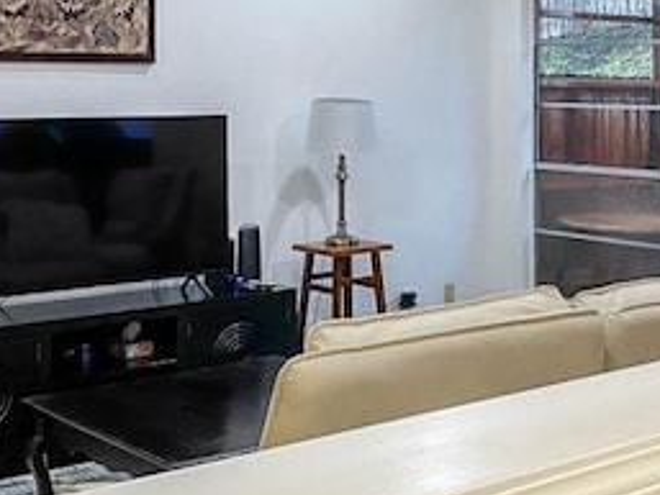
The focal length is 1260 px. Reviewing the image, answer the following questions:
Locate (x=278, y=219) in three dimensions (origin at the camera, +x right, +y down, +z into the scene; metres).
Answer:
(-0.25, -0.14, 6.21)

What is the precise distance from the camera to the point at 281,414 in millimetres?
2018

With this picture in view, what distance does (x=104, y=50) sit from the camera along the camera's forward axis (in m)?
5.56

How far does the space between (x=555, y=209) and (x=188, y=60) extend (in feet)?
7.35

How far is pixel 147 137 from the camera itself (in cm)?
551

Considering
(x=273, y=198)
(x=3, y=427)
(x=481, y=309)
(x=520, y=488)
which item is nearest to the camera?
(x=520, y=488)

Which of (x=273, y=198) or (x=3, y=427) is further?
(x=273, y=198)

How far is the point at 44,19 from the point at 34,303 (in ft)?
3.91

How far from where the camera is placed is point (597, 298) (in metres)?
2.56

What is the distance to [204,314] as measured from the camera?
5.45m

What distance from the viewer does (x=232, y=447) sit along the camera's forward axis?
11.0 feet

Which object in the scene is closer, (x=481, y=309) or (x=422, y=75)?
(x=481, y=309)

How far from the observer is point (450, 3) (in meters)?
6.77

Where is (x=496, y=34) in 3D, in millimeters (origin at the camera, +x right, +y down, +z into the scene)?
(938, -1198, 6980)

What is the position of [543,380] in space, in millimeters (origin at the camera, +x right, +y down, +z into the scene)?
(381, 238, 2256)

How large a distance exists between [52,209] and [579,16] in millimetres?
2988

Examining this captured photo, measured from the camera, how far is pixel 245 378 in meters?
4.15

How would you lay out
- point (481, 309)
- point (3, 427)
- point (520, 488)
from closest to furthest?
point (520, 488) → point (481, 309) → point (3, 427)

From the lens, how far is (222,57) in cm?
595

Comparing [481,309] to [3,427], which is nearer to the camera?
[481,309]

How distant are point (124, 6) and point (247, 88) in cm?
75

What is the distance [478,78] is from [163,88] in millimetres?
2012

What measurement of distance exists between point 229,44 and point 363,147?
799 mm
